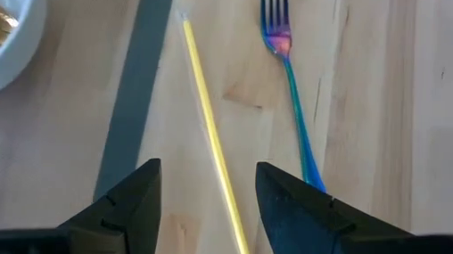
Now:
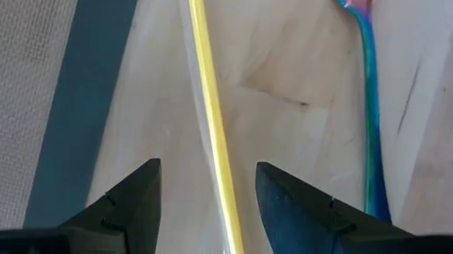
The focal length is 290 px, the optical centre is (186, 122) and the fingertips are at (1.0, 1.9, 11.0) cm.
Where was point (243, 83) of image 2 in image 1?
[224, 97]
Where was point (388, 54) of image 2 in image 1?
[302, 79]
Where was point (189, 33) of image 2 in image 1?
[191, 70]
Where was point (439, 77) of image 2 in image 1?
[331, 89]
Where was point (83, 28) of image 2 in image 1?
[129, 71]
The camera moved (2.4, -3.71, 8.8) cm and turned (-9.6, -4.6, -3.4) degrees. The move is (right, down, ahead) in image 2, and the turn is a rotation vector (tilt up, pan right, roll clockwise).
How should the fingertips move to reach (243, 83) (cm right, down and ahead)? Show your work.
Match in image 1: (224, 97)
Lens distortion: small
Corrected for the turn = (224, 97) rotated by (9.6, 4.6, 3.4) degrees = (252, 49)
Disparity in y = 49 - 83 = -34 px
Pixels from centre = 49 - 122 = -73 px
Depth = (focal length × move down - pixels from centre × move ahead) / disparity = (290 × (-3.71) - (-73) × 8.8) / (-34) = (-1075.9 - (-642.4)) / (-34) = -433.5 / (-34) = 12.8 cm
Right of the camera = (x - centre x) × depth / focal length = (243 - 186) × 12.8 / 290 = 2.5 cm
Down from the camera = (y - centre y) × depth / focal length = (83 - 122) × 12.8 / 290 = -1.7 cm
Offset = (right, down, depth) - fingertips = (2.5, -1.7, 12.8) - (1.0, 1.9, 11.0) = (1.5, -3.6, 1.8) cm
Is that point where the fingertips would close? no
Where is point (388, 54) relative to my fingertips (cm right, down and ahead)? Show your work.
Match in image 1: (302, 79)
Lens distortion: small
Corrected for the turn = (302, 79) rotated by (9.6, 4.6, 3.4) degrees = (339, 33)
Disparity in x = 339 - 388 = -49 px
Pixels from centre = 339 - 186 = 153 px
Depth = (focal length × move right - pixels from centre × move ahead) / disparity = (290 × 2.4 - 153 × 8.8) / (-49) = (696 - 1346.4) / (-49) = -650.4 / (-49) = 13.3 cm
Right of the camera ≈ 9.4 cm
Down from the camera ≈ -3.2 cm
Offset = (right, down, depth) - fingertips = (9.4, -3.2, 13.3) - (1.0, 1.9, 11.0) = (8.4, -5.1, 2.3) cm
Is that point where the fingertips would close? no
